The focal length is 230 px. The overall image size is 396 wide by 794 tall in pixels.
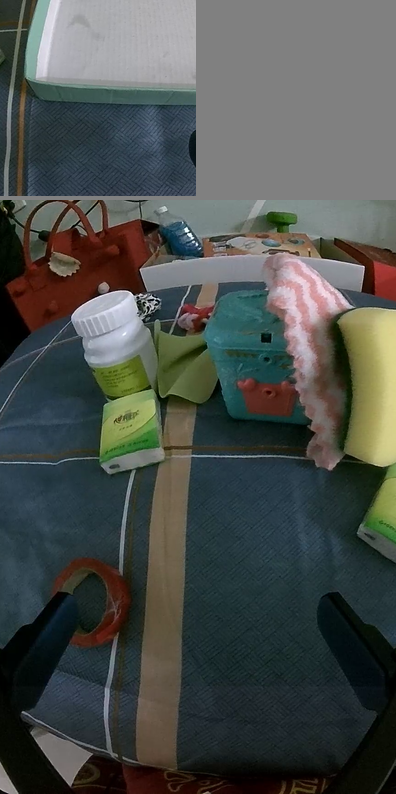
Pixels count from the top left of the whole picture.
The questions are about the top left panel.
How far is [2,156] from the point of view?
0.14 metres

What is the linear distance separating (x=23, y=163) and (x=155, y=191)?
0.08m

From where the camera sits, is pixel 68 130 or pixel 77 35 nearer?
pixel 68 130

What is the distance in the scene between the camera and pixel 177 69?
16.4 centimetres

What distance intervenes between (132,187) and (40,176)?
0.06 metres

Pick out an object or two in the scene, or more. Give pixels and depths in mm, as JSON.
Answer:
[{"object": "blue checked tablecloth", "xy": [106, 171], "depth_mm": 138}]

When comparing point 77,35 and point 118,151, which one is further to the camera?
point 77,35

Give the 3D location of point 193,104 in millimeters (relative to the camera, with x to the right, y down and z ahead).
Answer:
(66, 6, 151)

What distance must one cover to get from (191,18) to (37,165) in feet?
0.55

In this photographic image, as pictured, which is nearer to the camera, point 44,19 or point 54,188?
point 54,188

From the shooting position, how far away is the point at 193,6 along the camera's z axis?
18.7 centimetres

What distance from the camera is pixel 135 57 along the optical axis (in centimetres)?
16.9

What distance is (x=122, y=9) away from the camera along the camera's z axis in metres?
0.19

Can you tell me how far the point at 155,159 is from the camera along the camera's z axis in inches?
5.53

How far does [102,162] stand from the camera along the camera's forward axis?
14.1 centimetres

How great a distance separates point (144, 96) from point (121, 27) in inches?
2.74

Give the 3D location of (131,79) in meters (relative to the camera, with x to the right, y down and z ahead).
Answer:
(0.024, -0.013, 0.162)

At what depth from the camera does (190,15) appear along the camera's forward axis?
18.3cm
